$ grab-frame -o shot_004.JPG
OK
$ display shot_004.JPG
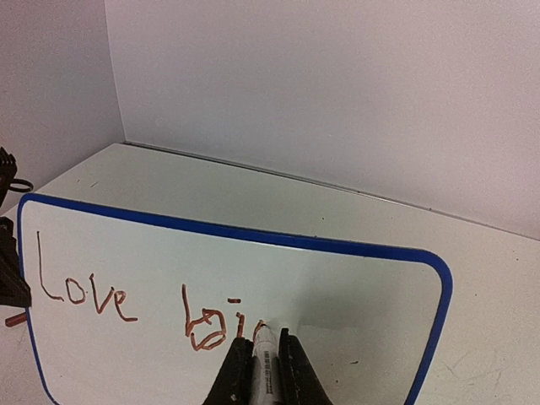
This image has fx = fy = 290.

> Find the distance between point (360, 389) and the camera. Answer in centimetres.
12.7
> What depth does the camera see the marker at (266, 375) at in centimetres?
7.1
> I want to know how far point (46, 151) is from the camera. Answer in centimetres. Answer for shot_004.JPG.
59.0
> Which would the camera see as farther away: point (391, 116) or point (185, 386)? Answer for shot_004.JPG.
point (391, 116)
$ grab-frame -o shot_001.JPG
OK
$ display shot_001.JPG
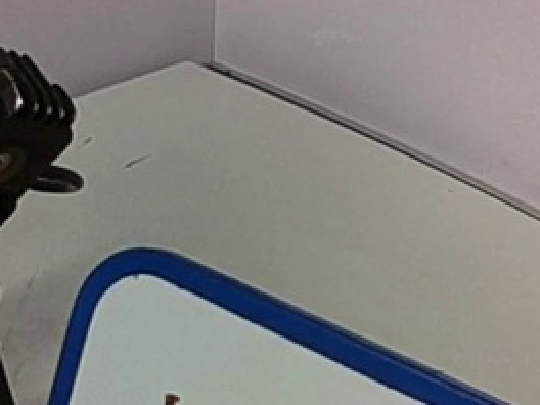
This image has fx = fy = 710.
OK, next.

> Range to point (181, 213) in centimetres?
53.5
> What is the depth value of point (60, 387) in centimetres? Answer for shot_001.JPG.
15.5
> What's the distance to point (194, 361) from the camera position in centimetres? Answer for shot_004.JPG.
14.6
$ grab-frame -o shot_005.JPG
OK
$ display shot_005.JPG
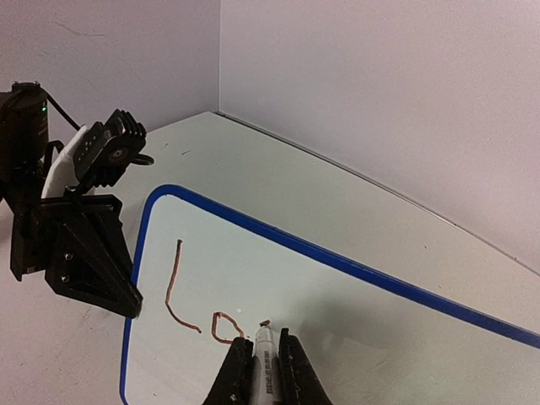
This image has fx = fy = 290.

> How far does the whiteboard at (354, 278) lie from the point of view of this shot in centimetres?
11.8
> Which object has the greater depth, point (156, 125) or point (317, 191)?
point (156, 125)
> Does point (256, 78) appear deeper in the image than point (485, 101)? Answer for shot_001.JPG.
yes
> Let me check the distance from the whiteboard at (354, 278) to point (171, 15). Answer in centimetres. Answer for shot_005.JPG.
70.3
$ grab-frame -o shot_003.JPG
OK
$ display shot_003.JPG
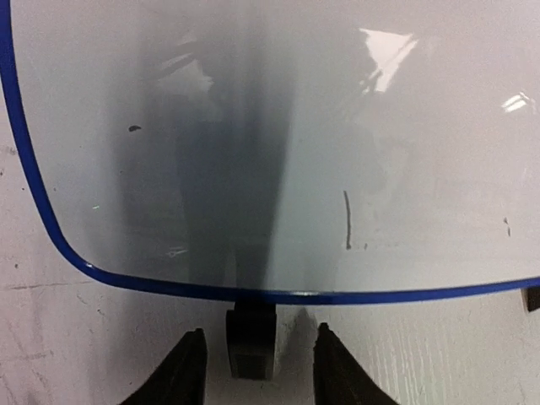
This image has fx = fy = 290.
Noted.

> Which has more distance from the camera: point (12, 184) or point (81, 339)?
point (12, 184)
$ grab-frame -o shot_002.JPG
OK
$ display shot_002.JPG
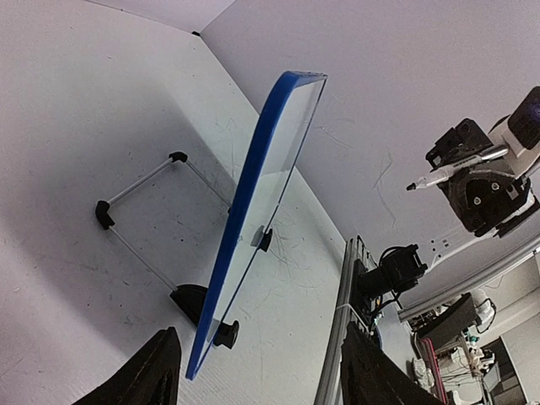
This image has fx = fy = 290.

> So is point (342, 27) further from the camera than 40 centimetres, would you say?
yes
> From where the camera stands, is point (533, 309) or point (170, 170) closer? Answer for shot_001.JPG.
point (533, 309)
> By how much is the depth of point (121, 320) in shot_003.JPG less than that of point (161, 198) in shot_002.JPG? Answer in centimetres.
19.2
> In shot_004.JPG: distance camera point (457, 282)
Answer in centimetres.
34.7
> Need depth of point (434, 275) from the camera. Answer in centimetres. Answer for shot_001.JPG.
48.5
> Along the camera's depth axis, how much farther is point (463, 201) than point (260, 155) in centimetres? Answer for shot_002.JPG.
9.6
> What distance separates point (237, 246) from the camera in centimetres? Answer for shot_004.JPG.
13.9
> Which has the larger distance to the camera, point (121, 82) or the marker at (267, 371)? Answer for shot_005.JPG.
point (121, 82)
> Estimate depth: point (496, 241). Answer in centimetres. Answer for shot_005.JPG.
44.1
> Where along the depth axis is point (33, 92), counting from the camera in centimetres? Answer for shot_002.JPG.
20.9
